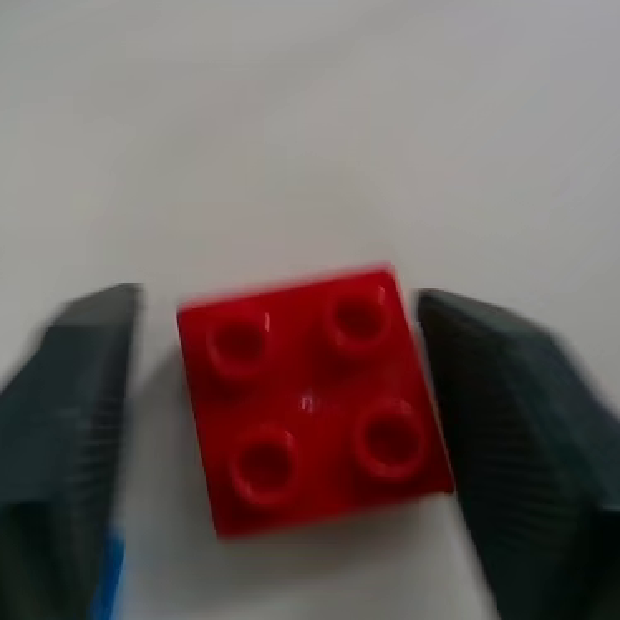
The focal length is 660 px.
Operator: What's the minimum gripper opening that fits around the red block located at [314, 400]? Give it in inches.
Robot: 1.3 in.
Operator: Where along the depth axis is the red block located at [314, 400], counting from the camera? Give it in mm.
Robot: 93 mm.
